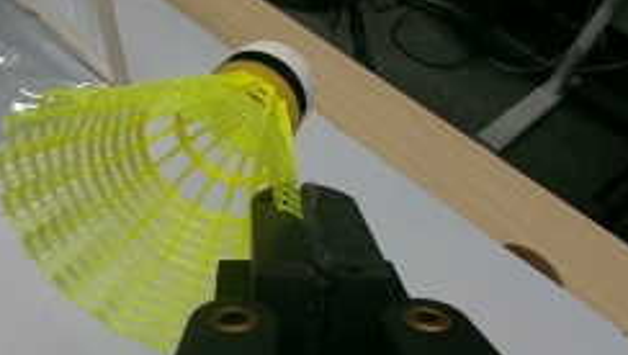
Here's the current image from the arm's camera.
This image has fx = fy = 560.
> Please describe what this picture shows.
A black gripper is positioned at a bright yellow shuttlecock with a white base, above a pale tabletop with a wood-coloured edge.
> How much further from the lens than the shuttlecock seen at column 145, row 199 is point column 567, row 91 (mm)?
1493 mm
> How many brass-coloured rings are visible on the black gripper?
Two rings.
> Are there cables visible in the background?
Yes, there are.
